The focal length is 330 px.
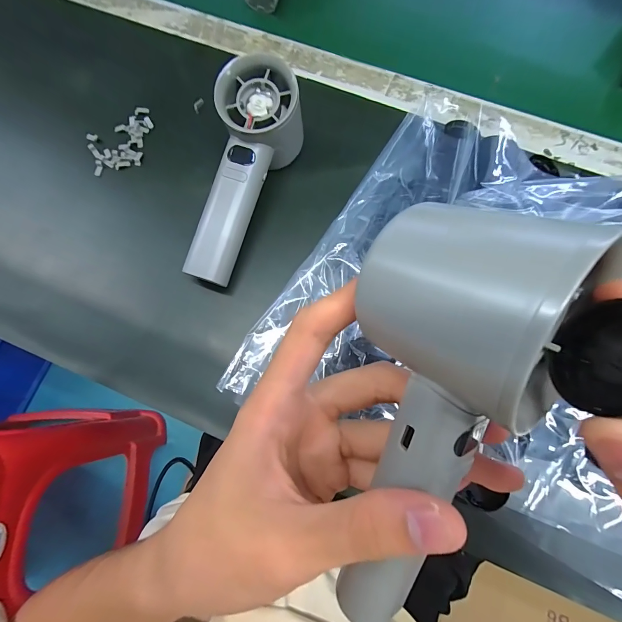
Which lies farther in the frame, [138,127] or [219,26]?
[219,26]

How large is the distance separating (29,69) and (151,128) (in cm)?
14.1

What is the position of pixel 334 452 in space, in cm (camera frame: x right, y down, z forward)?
(1.1, 6.5, 15.1)

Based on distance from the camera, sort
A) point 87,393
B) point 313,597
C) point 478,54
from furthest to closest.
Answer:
point 87,393 → point 478,54 → point 313,597

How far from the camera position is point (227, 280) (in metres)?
0.244

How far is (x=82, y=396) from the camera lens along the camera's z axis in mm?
1066

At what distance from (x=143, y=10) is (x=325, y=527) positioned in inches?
18.03

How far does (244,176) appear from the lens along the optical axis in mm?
238

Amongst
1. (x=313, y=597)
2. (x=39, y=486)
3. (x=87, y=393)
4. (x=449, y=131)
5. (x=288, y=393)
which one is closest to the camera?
(x=288, y=393)

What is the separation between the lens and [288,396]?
0.126 m

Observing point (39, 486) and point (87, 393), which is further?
point (87, 393)

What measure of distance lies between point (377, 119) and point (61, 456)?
70.3 centimetres

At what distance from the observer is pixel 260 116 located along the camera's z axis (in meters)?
0.234

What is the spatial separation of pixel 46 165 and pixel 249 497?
316mm

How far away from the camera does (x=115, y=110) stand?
290mm

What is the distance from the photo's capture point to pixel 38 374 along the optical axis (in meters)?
0.915

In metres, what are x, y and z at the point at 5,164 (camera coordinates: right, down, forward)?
(-0.259, -0.124, 0.279)

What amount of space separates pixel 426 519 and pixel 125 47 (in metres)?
0.429

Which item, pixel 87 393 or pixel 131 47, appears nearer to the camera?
pixel 131 47

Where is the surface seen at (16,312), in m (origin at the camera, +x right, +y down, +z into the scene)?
(-0.228, 0.001, 0.255)

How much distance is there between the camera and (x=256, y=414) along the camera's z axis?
4.94 inches

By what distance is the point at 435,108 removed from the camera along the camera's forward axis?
27.0 cm

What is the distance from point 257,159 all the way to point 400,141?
0.373 feet
